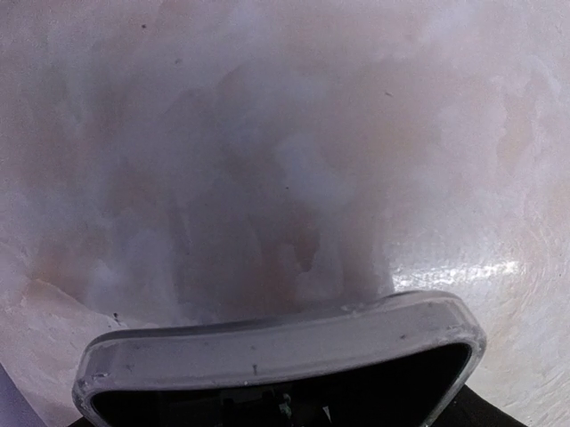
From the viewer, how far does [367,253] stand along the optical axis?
9.8 centimetres

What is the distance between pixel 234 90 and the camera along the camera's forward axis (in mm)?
81

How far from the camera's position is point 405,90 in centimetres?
8.1

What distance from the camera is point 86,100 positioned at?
8.1 cm

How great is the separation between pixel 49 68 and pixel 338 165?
10.1cm

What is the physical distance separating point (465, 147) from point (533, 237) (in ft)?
0.172

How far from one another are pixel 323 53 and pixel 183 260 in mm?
77

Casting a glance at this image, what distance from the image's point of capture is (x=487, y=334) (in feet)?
0.372

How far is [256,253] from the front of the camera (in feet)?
0.322

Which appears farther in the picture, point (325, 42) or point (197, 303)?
point (197, 303)

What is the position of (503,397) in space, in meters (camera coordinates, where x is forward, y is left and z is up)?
(0.133, -0.130, -0.109)

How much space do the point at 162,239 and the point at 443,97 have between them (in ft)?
0.321

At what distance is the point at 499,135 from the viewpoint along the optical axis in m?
0.084

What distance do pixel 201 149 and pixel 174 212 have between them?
0.072ft

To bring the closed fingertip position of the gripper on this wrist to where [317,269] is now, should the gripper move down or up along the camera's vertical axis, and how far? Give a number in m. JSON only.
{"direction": "up", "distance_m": 0.033}

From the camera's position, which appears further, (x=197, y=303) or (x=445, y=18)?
(x=197, y=303)

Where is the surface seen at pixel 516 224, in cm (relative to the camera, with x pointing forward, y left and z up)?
(9.5, -8.5, -0.4)

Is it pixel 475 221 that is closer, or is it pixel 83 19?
pixel 83 19

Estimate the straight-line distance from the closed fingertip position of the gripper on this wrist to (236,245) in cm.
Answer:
4.4

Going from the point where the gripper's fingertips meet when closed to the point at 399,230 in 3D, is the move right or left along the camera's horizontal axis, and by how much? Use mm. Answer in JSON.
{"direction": "right", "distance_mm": 35}

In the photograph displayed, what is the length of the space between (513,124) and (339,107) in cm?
6.1

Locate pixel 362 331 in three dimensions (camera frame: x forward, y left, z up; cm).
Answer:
(4.3, -1.1, -1.7)

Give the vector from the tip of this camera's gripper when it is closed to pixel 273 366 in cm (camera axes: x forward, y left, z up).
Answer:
(-5.3, 0.3, 2.9)

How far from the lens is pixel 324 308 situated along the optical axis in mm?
106

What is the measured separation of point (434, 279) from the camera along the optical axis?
0.102 metres
